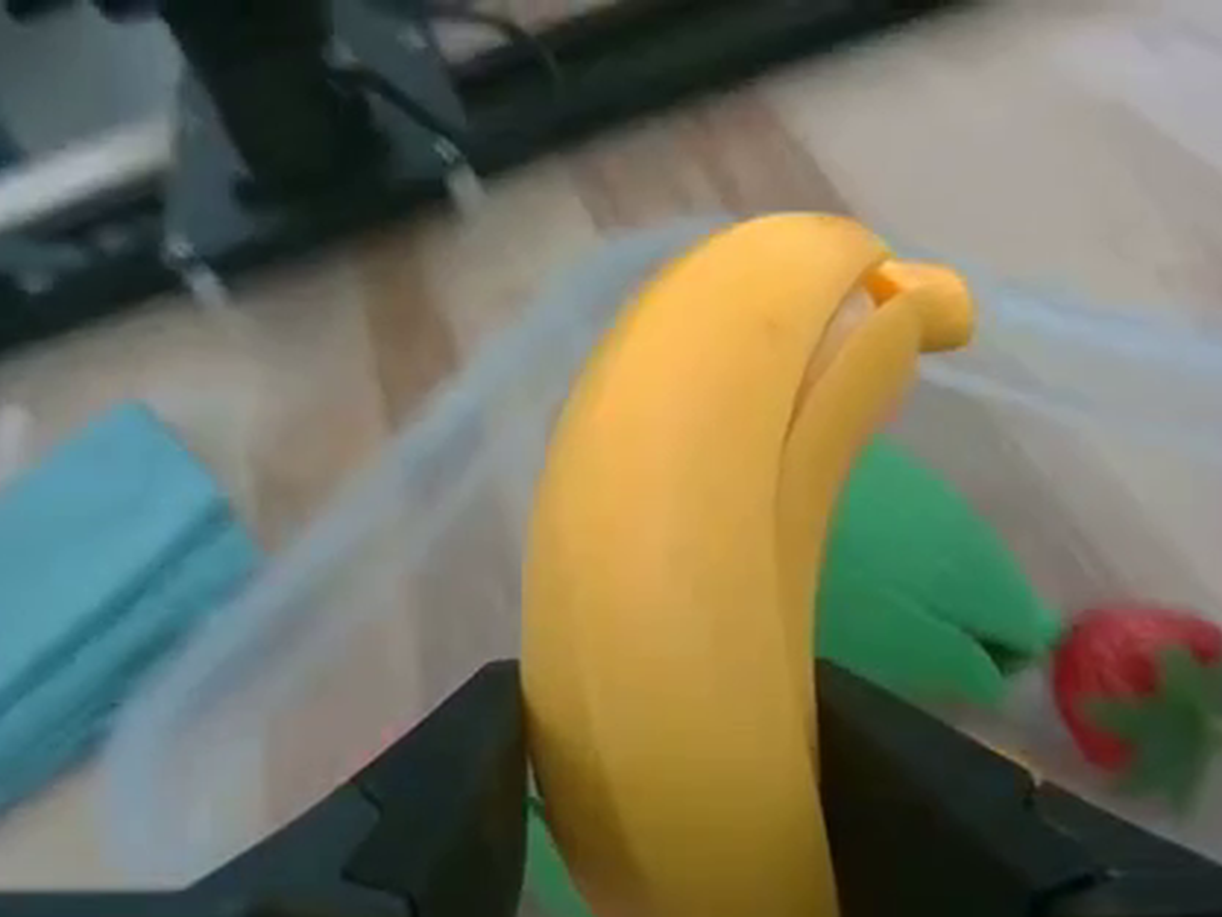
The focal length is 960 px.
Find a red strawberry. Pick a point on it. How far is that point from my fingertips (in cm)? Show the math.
Where the fingertips would meet: pixel (666, 695), depth ≈ 10.9 cm
Red strawberry: pixel (1147, 692), depth ≈ 16.1 cm
Ahead = object depth - fingertip depth = 16.1 - 10.9 = 5.2 cm
Right of the fingertips ≈ 8.7 cm
Down from the fingertips ≈ 0.9 cm
Distance = √(ahead² + right² + down²) = √(5.2² + 8.7² + 0.9²) = 10.2 cm
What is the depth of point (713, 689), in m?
0.085
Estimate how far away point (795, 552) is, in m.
0.094
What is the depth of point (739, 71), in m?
0.376
